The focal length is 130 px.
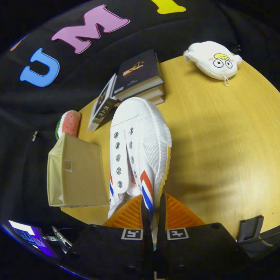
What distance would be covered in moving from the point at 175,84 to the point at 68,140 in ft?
1.480

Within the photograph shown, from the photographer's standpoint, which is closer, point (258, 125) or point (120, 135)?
point (120, 135)

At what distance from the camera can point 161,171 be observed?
0.444ft

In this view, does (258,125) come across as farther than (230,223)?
Yes

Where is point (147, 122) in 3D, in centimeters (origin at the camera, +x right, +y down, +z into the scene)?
(0.9, -2.4, 14.8)

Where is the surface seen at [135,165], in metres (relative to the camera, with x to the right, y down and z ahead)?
(-0.006, 0.033, 0.143)

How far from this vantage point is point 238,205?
18.1 cm

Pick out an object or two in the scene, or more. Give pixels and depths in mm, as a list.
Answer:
- table (237, 143): 238 mm
- watermelon-slice toy (69, 123): 691 mm
- white plush toy (214, 60): 257 mm
- white shoe (137, 150): 143 mm
- beige fabric storage box (77, 175): 359 mm

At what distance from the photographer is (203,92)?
0.346m

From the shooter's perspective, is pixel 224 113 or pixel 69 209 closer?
pixel 224 113

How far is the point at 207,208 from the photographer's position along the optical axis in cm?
22.4

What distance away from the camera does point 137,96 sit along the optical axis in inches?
15.19

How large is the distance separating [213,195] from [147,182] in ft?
0.695

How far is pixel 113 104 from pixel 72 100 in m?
0.623

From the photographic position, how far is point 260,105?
220 mm

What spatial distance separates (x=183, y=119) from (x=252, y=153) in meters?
0.219

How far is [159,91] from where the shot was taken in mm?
369

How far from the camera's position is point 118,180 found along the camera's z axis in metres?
0.146
